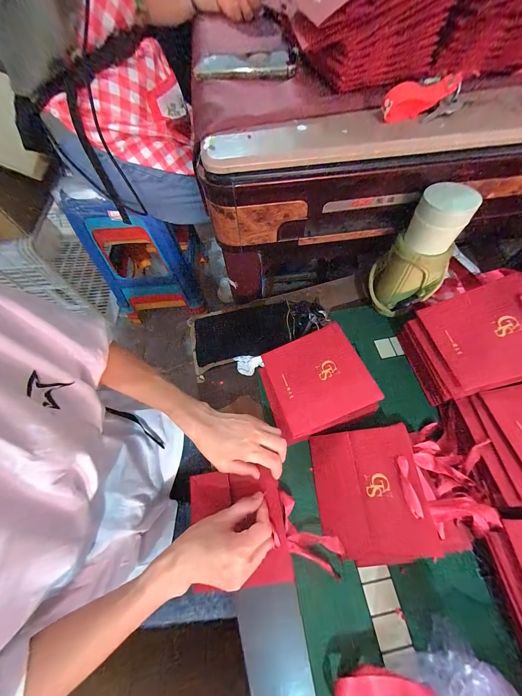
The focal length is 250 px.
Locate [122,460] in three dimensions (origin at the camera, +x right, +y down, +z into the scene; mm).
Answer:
(-229, 187, 406)

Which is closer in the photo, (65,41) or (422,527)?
(422,527)

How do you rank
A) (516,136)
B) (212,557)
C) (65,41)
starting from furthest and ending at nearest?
(65,41) → (516,136) → (212,557)

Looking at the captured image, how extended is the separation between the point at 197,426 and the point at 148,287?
78.4 centimetres

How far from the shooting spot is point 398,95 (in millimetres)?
292

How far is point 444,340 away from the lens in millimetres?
379

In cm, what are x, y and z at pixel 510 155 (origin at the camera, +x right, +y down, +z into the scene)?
(32.8, -25.3, 32.3)

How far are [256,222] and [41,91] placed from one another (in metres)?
0.530

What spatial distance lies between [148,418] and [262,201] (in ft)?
1.363

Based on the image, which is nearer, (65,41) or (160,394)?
(160,394)

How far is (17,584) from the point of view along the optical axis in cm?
22.9

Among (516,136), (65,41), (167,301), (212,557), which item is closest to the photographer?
(212,557)

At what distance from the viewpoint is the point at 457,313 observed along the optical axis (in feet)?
1.237

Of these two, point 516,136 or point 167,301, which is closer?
point 516,136

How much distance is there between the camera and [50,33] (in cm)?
42.9

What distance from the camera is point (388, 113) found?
0.304 m

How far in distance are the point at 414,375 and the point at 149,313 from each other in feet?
3.157

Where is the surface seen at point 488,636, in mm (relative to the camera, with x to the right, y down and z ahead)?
(269, 341, 291)

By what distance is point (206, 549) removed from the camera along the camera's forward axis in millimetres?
283

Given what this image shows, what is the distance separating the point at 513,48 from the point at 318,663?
2.697 ft

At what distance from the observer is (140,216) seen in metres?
0.696

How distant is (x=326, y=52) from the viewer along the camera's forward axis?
0.319 meters

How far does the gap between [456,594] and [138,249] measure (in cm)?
136.9
